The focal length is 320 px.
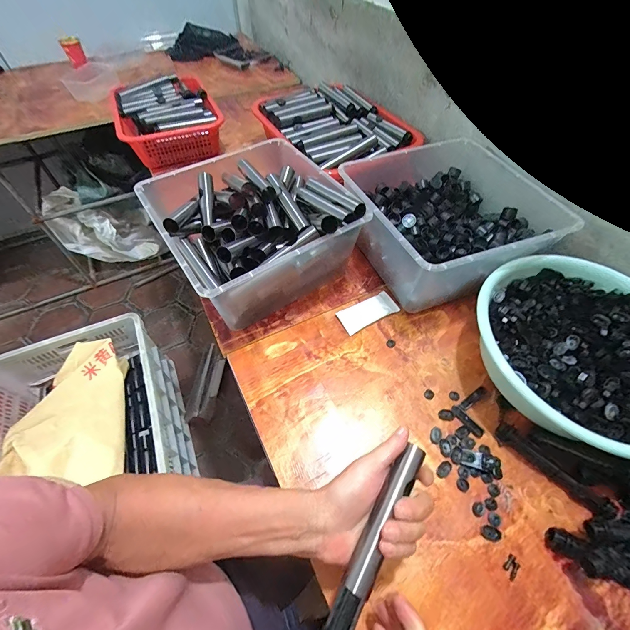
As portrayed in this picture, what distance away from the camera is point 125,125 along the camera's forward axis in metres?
0.863

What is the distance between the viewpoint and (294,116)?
75.7cm

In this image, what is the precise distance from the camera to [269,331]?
1.823ft

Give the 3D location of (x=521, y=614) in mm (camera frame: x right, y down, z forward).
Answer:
(223, 324, 344)

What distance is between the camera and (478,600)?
350 millimetres

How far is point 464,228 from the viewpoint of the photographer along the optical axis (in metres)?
0.607

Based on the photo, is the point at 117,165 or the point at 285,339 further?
the point at 117,165

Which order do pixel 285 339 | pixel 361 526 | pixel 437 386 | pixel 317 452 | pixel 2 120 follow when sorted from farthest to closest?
pixel 2 120
pixel 285 339
pixel 437 386
pixel 317 452
pixel 361 526

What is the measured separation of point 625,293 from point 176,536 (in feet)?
2.239

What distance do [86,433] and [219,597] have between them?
0.655 m

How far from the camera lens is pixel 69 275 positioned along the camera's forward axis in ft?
4.960

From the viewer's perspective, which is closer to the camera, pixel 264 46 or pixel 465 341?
pixel 465 341

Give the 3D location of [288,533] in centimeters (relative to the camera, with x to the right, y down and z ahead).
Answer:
(-2.5, 20.8, 30.4)

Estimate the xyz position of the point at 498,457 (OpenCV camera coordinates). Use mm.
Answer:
(247, 193, 430)

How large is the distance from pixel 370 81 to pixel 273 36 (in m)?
0.618

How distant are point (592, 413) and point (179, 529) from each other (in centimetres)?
50.9

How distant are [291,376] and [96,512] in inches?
11.09

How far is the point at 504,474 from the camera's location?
0.421 metres

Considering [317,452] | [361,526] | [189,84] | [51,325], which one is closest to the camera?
[361,526]

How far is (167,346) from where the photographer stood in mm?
1275

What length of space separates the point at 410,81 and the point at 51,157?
1416 millimetres

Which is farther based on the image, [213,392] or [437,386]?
[213,392]

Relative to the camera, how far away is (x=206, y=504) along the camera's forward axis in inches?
12.61
